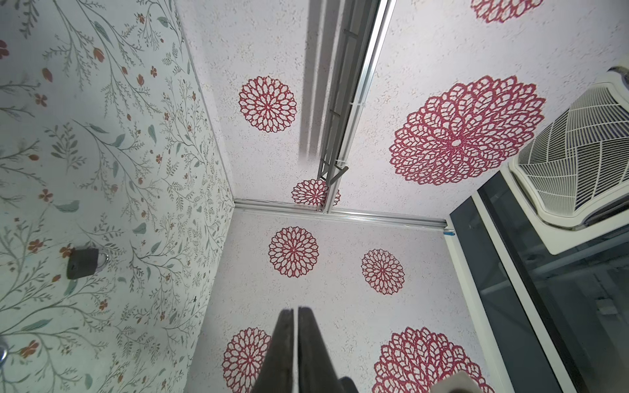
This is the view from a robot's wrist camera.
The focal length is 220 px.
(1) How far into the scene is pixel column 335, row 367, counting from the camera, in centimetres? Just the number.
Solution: 68.7
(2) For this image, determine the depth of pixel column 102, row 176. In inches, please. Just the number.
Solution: 12.0
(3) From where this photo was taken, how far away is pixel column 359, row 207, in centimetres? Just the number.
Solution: 95.2
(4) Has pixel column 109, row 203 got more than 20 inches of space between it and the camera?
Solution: Nope.
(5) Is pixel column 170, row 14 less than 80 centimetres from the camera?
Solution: Yep.
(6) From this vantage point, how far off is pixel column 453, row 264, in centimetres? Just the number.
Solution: 86.8
